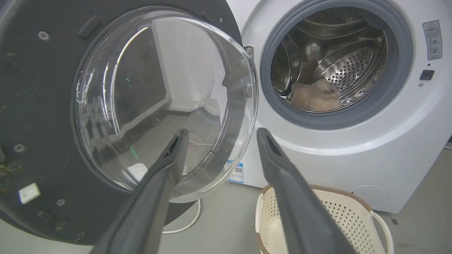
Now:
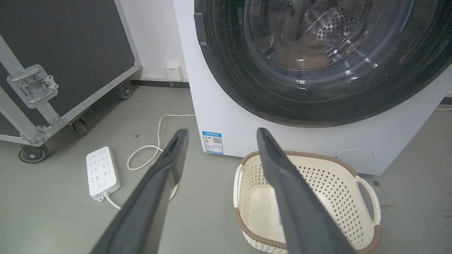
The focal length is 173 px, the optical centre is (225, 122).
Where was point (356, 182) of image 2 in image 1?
[371, 217]
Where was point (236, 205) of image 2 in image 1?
[257, 230]
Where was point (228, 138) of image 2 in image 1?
[249, 168]
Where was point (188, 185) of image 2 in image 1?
[210, 211]
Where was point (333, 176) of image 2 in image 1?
[349, 211]
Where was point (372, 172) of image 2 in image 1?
[389, 210]
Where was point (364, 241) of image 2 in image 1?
out of view
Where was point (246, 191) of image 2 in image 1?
[265, 220]
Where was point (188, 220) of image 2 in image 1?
[209, 245]
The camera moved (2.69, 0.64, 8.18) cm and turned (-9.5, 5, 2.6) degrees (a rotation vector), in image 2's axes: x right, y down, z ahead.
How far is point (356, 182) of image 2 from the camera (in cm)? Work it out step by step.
In image 1: (371, 217)
Lens distortion: too large to triangulate
Depth by eye ≈ 41.3 cm
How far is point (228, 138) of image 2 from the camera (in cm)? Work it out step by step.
In image 1: (249, 168)
Lens distortion: small
Corrected for the turn = (249, 168) rotated by (9.5, -5, -2.6) degrees = (235, 137)
Disparity in x = 235 - 228 = 7 px, too small to triangulate
Depth by eye ≈ 59.8 cm
